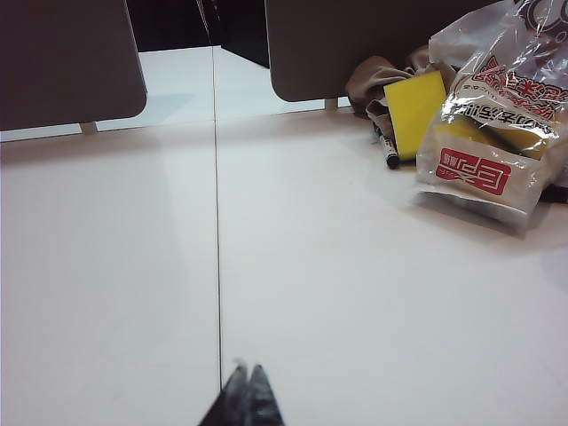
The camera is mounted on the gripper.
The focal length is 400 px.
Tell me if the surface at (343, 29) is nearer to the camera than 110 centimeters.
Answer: yes
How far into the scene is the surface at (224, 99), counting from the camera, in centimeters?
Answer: 79.3 centimeters
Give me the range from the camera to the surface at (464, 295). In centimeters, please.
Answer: 30.8 centimeters
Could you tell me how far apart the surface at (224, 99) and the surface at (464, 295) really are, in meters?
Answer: 0.619 meters
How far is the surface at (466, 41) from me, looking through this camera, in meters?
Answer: 0.482 meters
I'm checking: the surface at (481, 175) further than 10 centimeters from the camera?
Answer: yes
